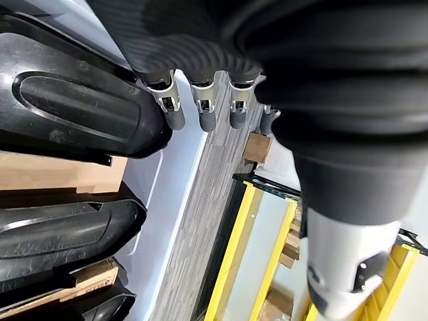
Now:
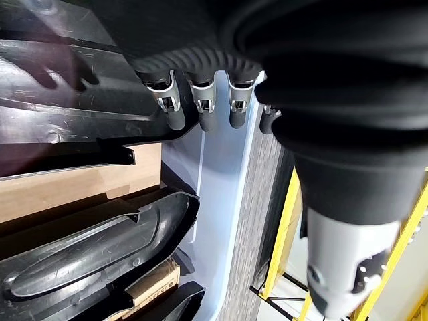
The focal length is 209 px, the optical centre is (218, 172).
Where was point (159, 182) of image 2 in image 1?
[117, 191]
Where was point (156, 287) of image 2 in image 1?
[94, 280]
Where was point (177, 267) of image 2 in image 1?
[116, 267]
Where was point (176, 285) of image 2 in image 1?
[111, 285]
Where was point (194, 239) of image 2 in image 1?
[134, 251]
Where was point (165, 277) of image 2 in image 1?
[104, 272]
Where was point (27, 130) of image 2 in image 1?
[41, 131]
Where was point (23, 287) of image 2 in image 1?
out of view
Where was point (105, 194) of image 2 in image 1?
[75, 188]
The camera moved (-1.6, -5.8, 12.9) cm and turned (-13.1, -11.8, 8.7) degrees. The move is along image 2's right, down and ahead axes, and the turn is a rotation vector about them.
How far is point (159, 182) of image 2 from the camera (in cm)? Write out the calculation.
Same point in image 1: (117, 191)
Lens distortion: small
With the camera's turn undone = (117, 191) rotated by (13.1, 11.8, -8.7) degrees = (166, 154)
Disparity in y = 154 − 182 = -28 px
Pixels from centre = 154 − 172 = -18 px
Depth = (focal length × move down − pixels from centre × move ahead) / disparity = (209 × (-5.8) − (-18) × 12.9) / (-28) = (-1212.2 − (-232.2)) / (-28) = -980 / (-28) = 35.0 cm
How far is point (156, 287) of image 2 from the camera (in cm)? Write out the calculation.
Same point in image 1: (94, 280)
Lens distortion: small
With the camera's turn undone = (94, 280) rotated by (13.1, 11.8, -8.7) degrees = (165, 230)
Disparity in y = 230 − 287 = -57 px
Pixels from centre = 230 − 172 = 58 px
Depth = (focal length × move down − pixels from centre × move ahead) / disparity = (209 × (-5.8) − 58 × 12.9) / (-57) = (-1212.2 − 748.2) / (-57) = -1960.4 / (-57) = 34.4 cm
